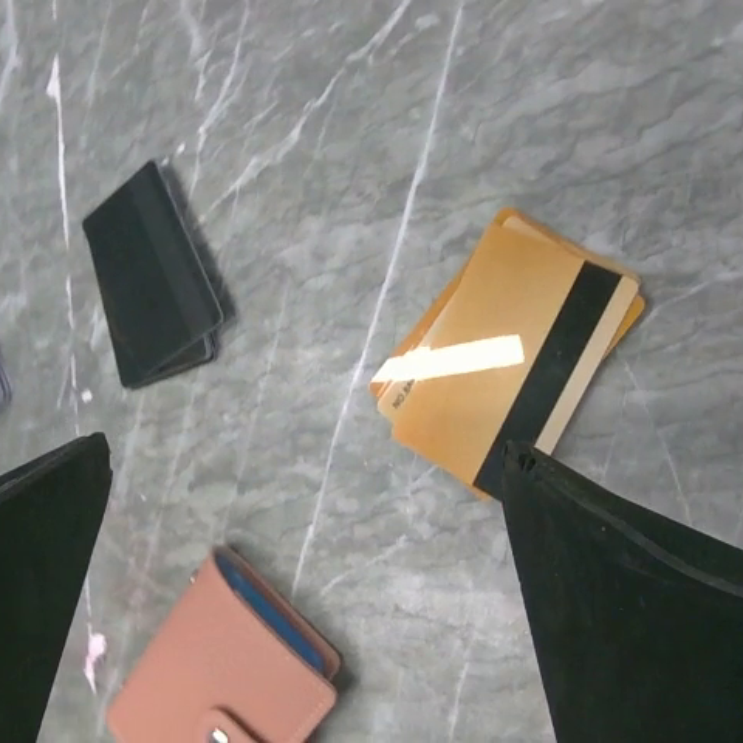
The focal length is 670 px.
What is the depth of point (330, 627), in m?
0.274
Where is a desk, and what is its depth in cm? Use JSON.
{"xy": [742, 140], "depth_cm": 20.2}
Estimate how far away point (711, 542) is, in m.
0.089
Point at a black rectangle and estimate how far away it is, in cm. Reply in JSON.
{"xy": [155, 277], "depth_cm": 30.5}
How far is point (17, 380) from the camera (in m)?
0.364
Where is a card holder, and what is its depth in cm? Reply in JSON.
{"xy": [232, 658], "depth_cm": 27.5}
